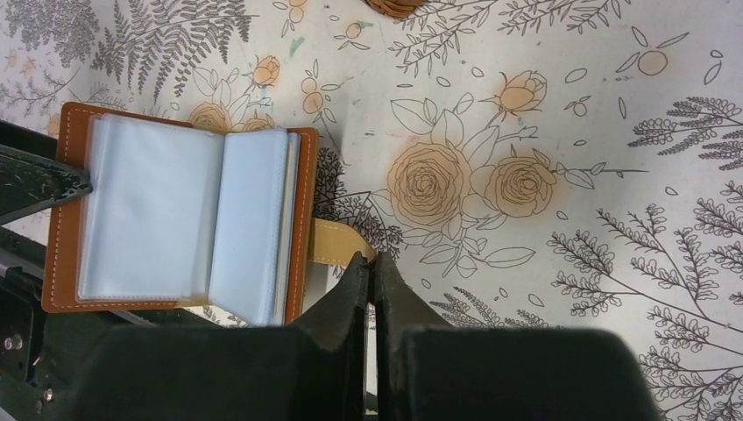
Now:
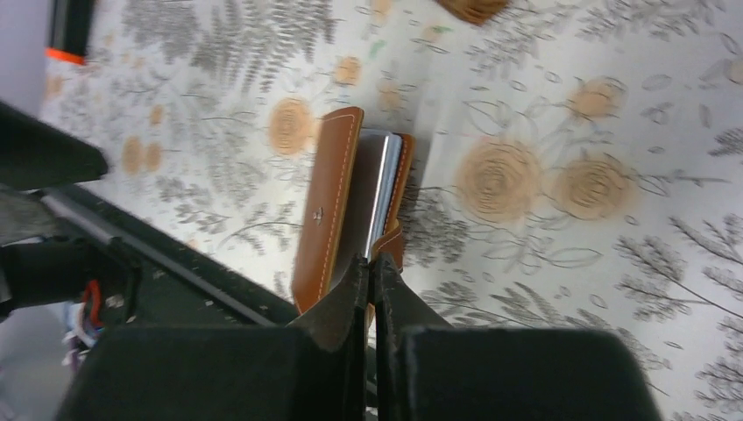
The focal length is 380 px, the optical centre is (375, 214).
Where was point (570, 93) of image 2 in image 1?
[495, 88]
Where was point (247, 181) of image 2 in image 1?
hidden
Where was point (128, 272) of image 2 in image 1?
[29, 307]
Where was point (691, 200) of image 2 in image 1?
[616, 192]
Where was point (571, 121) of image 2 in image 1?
[498, 116]
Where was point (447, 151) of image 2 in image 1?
[376, 153]
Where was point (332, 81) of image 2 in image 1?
[251, 82]
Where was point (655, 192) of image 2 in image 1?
[582, 186]
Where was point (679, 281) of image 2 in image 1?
[610, 274]
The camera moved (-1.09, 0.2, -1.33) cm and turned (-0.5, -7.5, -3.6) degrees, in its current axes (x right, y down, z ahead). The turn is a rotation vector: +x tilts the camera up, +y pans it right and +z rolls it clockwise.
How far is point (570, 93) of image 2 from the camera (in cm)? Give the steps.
In image 1: (495, 88)
Lens distortion: small
With the camera's turn undone = (495, 88) rotated by (0.5, 7.5, 3.6) degrees = (561, 87)
Shift in x = 561 - 570 = -9 px, too small to triangulate
Depth by eye: about 16.8 cm
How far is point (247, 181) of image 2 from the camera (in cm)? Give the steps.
In image 1: hidden, so can't triangulate
Depth by eye: about 28.1 cm
